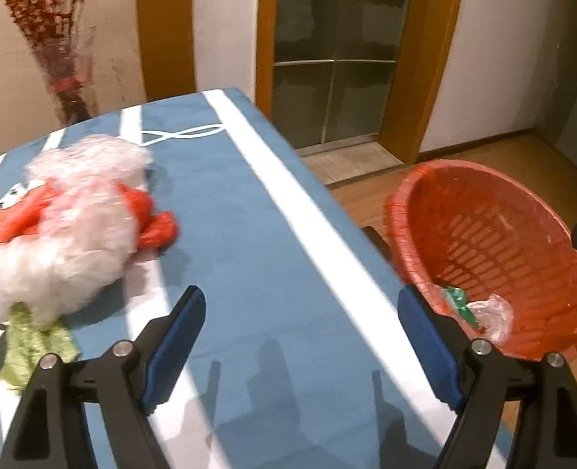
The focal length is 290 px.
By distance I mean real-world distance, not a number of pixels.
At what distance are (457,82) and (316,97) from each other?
88.5 centimetres

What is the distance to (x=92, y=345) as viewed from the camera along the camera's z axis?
143 millimetres

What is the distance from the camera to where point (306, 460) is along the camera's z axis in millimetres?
114

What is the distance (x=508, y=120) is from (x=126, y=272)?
9.875ft

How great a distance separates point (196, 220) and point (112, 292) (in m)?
0.087

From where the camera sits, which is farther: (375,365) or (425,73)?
(425,73)

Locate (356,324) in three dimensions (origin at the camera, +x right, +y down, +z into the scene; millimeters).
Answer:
(42, 56, 169)

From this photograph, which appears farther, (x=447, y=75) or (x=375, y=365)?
(x=447, y=75)

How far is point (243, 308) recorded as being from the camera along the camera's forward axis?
17.4 cm

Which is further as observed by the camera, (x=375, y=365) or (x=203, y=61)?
(x=203, y=61)

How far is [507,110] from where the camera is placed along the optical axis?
1833 mm

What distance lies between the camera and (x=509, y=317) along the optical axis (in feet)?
0.977

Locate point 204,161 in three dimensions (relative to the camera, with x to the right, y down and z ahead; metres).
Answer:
(-0.084, -0.072, 0.275)

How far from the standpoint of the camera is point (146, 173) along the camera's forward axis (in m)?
0.258

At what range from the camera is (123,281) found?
0.582 ft

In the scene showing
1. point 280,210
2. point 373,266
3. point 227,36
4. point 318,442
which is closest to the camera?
point 318,442

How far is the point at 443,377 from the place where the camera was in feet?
0.224

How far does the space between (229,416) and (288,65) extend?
1347mm

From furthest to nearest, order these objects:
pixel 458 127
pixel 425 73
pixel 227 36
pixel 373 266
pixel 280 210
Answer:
pixel 458 127
pixel 425 73
pixel 227 36
pixel 280 210
pixel 373 266

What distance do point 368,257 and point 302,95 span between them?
131.5cm

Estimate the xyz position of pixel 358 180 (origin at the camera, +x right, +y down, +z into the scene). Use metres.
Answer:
(0.376, -0.288, 1.514)

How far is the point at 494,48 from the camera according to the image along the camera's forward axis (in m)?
1.229

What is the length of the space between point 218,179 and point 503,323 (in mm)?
395
